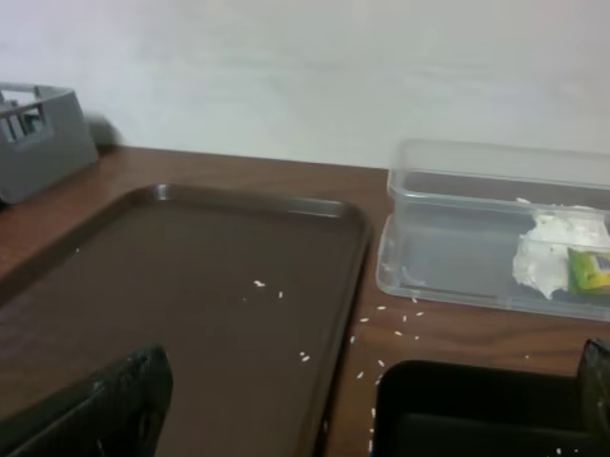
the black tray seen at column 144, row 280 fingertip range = 345 mm.
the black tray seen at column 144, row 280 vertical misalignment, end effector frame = 129 mm down.
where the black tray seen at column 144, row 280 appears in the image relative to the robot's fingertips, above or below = Above.
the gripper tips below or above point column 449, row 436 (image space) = Above.
